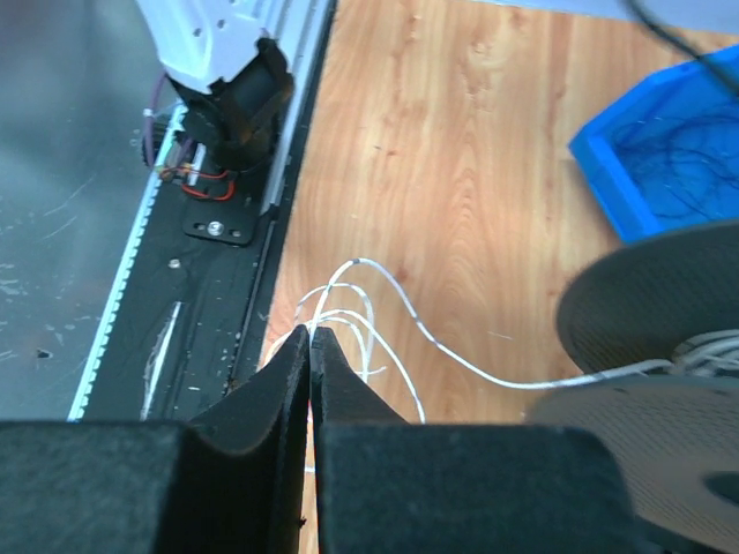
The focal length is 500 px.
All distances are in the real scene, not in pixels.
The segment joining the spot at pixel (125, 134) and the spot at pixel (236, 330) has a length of 24.3 centimetres.
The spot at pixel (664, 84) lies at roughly 43.3 centimetres from the camera.
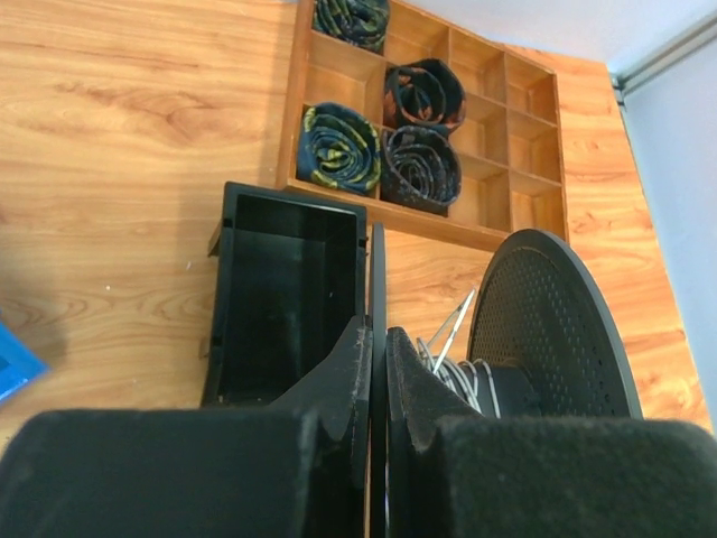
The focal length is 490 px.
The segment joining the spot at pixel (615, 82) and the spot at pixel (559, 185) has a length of 37.4 centimetres.
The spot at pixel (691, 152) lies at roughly 74.3 centimetres from the camera.
